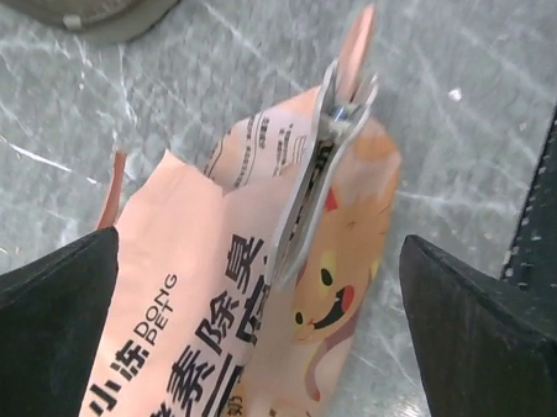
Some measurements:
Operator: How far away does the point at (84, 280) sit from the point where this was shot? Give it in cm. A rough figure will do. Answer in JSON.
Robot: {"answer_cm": 12}
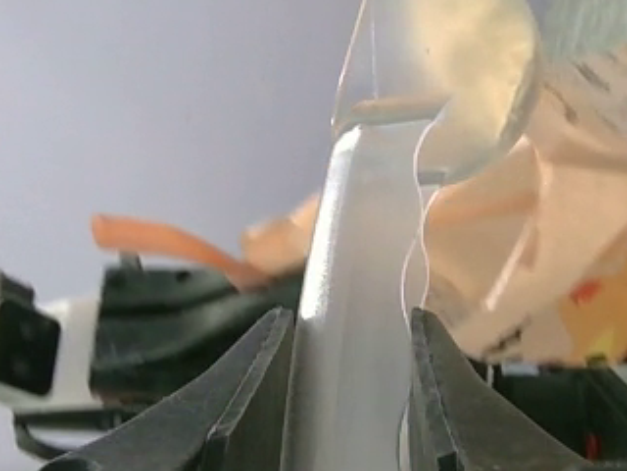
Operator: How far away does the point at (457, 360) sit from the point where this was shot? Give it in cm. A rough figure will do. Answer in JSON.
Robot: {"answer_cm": 11}
